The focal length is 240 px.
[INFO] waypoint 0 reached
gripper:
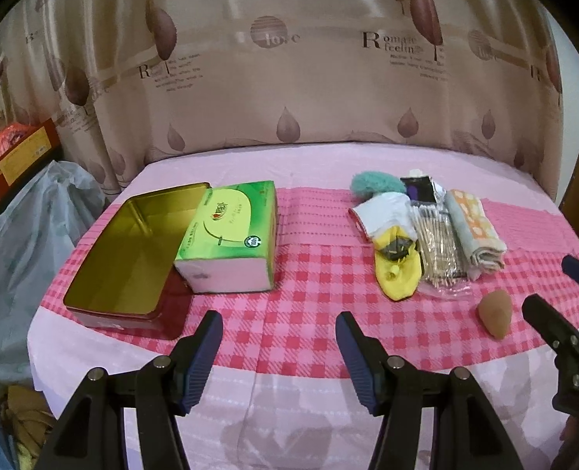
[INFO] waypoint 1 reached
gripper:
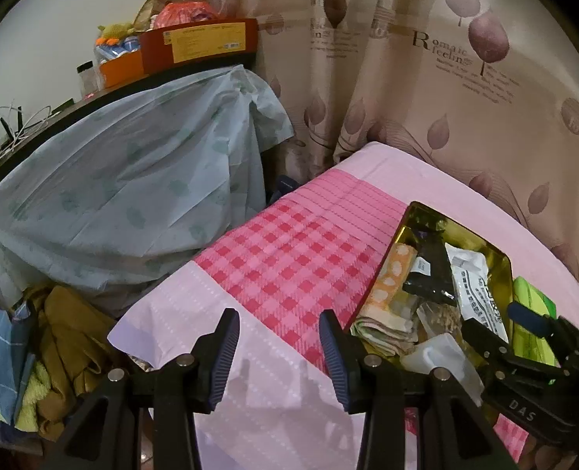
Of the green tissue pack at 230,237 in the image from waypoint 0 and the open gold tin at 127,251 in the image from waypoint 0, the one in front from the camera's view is the green tissue pack.
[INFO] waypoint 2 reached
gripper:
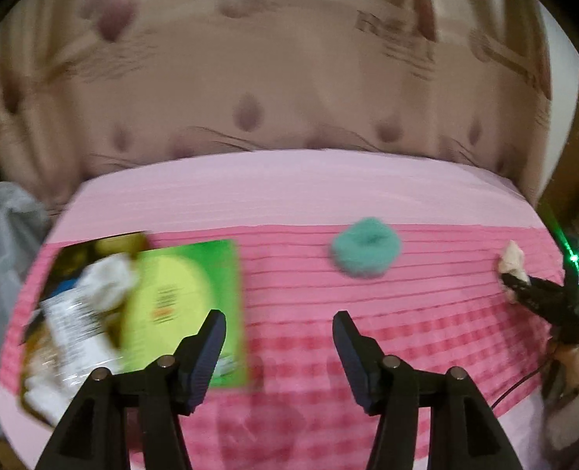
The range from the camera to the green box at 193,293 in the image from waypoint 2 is 6.5 inches.
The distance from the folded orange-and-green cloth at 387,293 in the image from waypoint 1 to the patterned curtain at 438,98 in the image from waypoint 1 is 18.2 inches.
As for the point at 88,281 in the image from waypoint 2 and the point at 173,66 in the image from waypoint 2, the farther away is the point at 173,66 in the image from waypoint 2.
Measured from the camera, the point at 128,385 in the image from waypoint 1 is 2.2 inches away.
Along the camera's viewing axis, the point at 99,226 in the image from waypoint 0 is 15.6 inches out.
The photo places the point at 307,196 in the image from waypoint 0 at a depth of 15.0 inches.
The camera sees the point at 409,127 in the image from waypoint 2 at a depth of 16.2 inches.
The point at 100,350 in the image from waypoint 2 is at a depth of 5.0 inches.
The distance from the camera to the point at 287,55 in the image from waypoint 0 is 16.7 inches.
